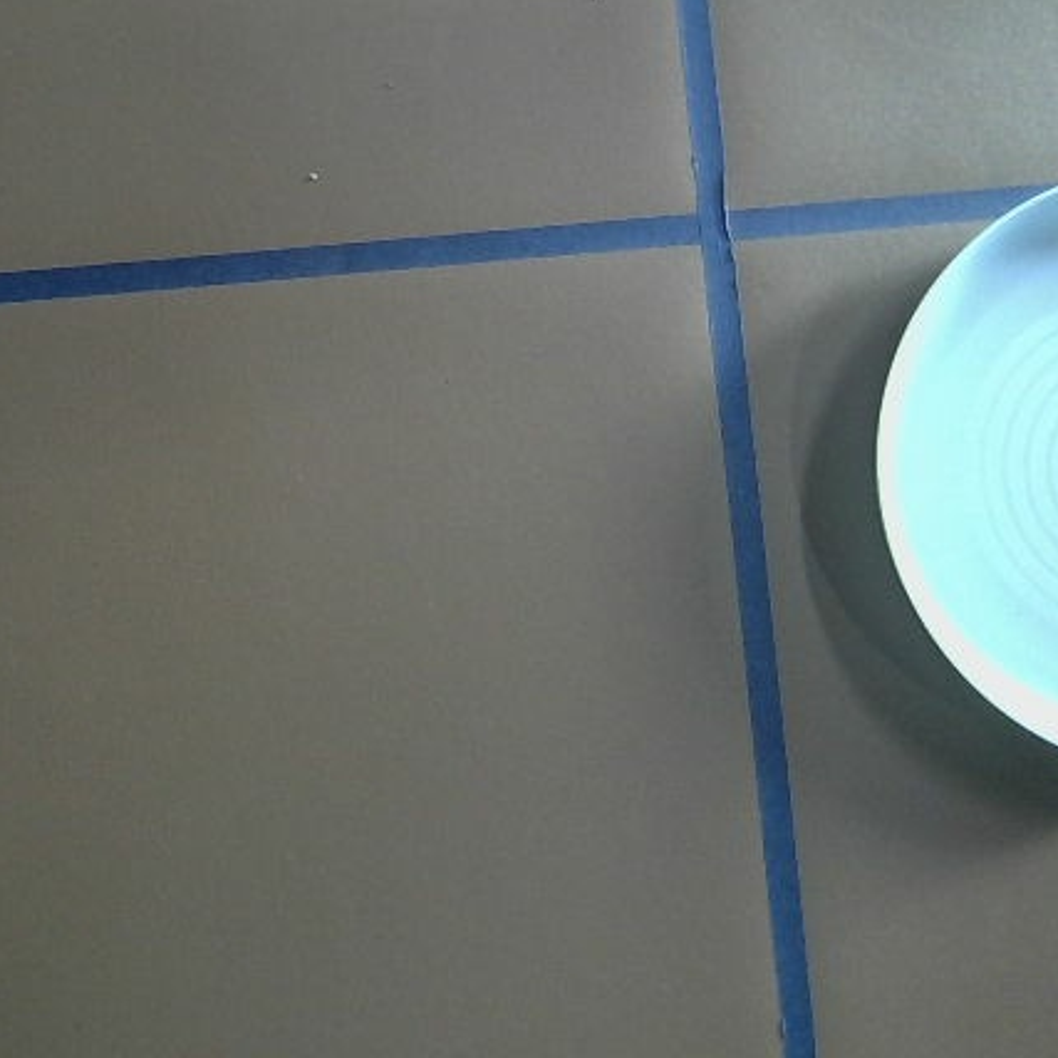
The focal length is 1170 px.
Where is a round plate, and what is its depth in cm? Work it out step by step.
Location: (1022, 407)
Edge pixels: (1019, 209), (1019, 722)
Size in the image = 722 - 209 = 513 px
True size ≈ 15.9 cm
Depth = focal length × true size / size in the image = 1170 × 15.9 / 513 = 36.3 cm
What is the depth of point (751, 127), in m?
0.377
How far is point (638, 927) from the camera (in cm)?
36.5
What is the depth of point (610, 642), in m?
0.370
